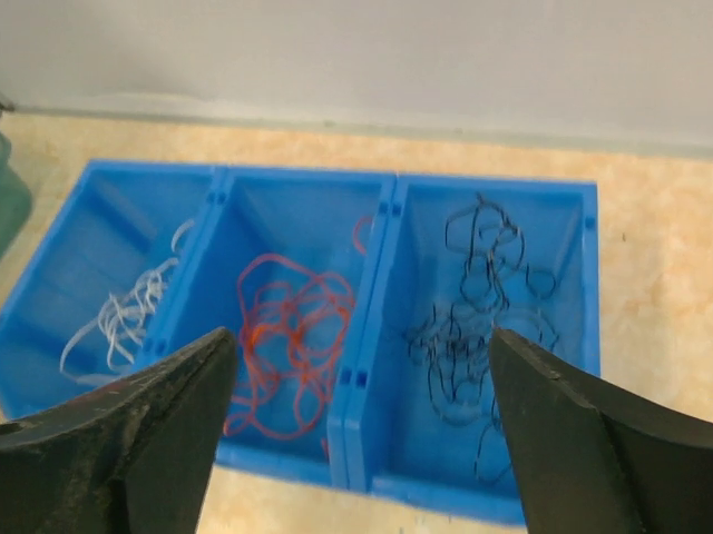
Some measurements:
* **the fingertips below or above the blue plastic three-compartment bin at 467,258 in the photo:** below
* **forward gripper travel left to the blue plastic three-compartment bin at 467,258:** 22.2cm
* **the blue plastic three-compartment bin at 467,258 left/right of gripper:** right
